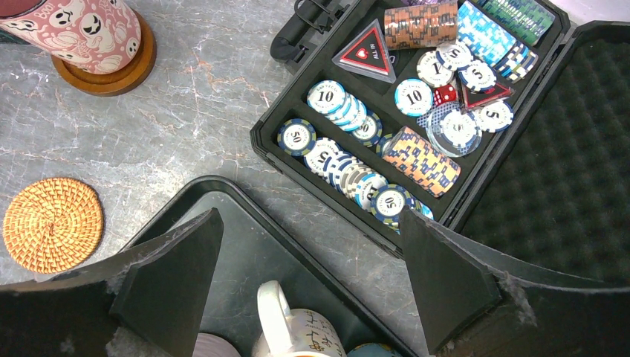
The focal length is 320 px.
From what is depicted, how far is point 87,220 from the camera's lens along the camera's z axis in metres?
0.337

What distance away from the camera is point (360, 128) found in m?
0.337

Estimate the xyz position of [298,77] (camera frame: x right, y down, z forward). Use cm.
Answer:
(-1.5, -10.2, 32.3)

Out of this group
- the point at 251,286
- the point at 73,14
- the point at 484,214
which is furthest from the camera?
the point at 251,286

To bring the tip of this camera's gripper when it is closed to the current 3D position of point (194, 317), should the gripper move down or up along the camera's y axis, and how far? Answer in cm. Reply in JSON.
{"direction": "down", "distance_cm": 3.3}

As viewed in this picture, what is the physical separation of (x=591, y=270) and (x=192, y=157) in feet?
1.289

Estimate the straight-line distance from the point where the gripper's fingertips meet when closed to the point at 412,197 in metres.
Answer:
0.188

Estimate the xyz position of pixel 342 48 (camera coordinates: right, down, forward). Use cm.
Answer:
(3.1, -13.8, 33.8)

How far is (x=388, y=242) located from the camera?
12.28 inches

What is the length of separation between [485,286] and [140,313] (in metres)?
0.084

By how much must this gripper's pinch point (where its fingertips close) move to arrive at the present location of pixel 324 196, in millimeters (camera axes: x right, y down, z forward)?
(12, 0, 173)

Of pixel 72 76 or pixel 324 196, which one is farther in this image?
pixel 72 76

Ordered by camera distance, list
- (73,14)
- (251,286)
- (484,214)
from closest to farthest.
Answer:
(73,14), (484,214), (251,286)

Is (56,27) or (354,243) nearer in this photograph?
(56,27)

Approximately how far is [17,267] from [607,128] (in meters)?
0.611

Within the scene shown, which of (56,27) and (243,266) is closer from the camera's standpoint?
(56,27)

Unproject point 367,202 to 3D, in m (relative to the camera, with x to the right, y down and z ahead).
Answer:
(0.054, 0.023, 0.322)

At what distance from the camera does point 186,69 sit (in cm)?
37.0

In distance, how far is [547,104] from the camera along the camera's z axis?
0.343 metres

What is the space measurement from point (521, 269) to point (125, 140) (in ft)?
1.265

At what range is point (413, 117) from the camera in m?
0.329

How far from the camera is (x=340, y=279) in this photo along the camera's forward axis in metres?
0.356

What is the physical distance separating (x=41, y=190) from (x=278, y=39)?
0.993 ft

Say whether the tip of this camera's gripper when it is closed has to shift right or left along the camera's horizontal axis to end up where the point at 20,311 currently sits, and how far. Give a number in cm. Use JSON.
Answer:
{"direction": "left", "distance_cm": 4.2}

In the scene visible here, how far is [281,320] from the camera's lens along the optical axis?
244mm

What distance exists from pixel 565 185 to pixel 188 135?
389mm

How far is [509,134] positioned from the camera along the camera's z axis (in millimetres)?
330
